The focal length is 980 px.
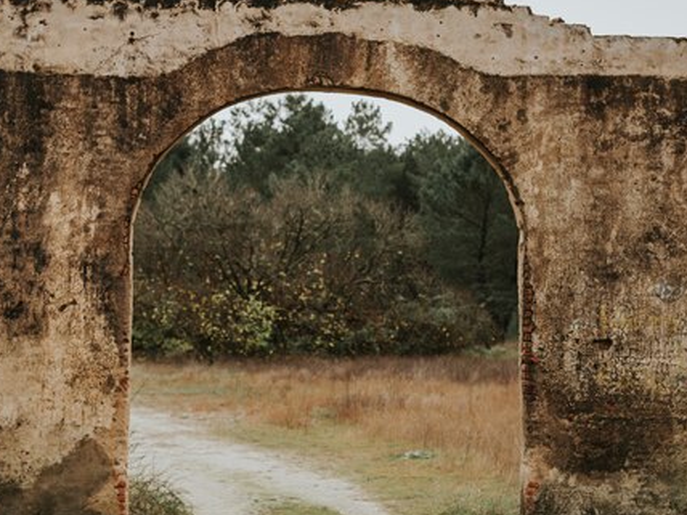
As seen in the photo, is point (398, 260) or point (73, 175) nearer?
point (73, 175)

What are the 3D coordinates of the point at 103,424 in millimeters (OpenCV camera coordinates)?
(-1610, 1120, 6553)

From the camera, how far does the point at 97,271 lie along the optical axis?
6634mm

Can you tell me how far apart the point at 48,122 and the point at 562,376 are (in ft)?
12.9

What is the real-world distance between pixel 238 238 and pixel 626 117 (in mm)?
16619

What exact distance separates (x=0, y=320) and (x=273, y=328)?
614 inches

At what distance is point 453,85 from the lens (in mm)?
6790

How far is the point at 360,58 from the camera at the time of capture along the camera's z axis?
6780 mm

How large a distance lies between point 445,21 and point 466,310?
17.7 meters

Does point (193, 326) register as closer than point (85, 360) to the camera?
No

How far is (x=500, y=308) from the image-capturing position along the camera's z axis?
28.2 metres

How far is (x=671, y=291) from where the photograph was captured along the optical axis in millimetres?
6853

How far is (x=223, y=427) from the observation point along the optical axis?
14162 millimetres

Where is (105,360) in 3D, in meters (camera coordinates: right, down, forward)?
(-1.61, 0.69, 6.60)

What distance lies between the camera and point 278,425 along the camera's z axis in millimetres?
13935

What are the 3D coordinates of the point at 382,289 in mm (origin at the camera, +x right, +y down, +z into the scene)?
(941, 770, 23562)

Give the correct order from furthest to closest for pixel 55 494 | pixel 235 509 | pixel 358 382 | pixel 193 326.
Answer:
pixel 193 326, pixel 358 382, pixel 235 509, pixel 55 494

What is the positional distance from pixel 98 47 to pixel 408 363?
1465 centimetres

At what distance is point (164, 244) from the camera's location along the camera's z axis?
23.5m

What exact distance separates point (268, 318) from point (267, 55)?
15.4 meters

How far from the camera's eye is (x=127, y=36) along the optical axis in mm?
6721

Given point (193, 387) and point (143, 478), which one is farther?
point (193, 387)

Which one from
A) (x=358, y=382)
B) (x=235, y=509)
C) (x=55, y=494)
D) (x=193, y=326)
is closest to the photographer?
(x=55, y=494)
